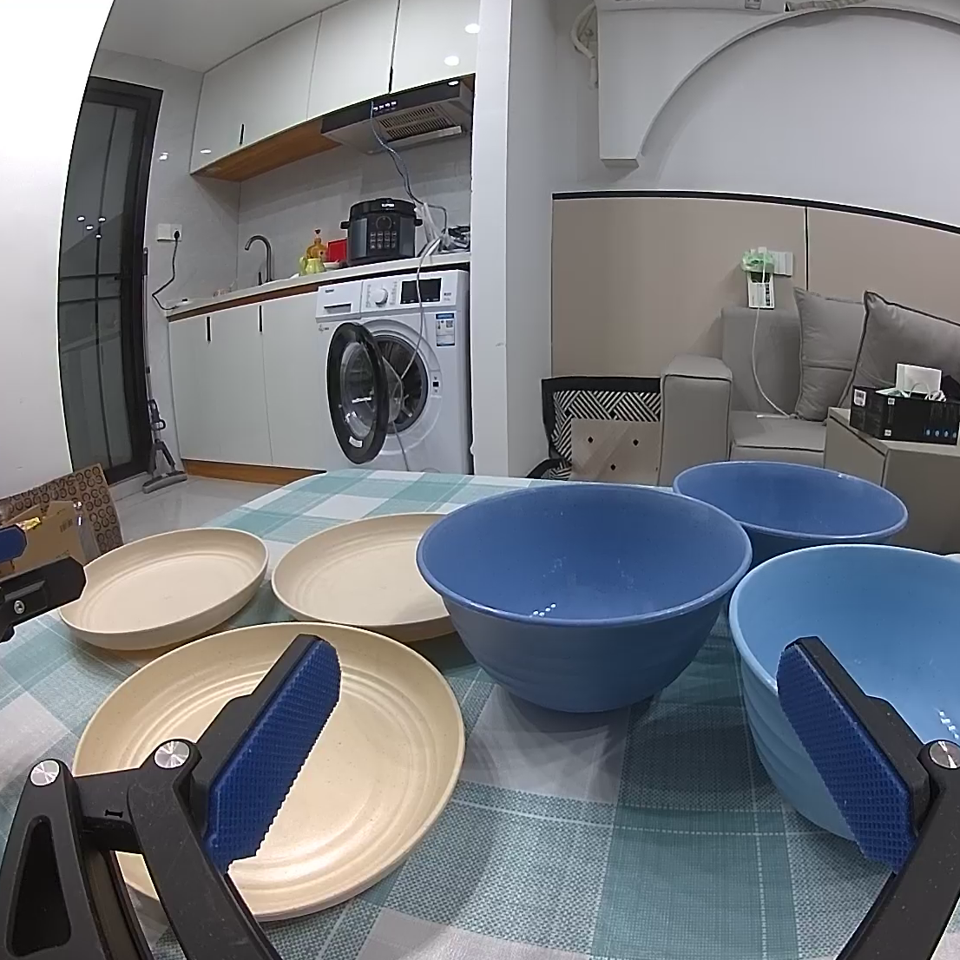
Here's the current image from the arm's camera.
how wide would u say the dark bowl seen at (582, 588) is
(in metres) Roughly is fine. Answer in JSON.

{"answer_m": 0.12}

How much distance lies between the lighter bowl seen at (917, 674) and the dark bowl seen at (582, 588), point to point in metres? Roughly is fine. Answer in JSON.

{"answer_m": 0.21}

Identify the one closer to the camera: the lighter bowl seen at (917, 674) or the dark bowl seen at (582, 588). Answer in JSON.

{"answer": "lighter bowl"}

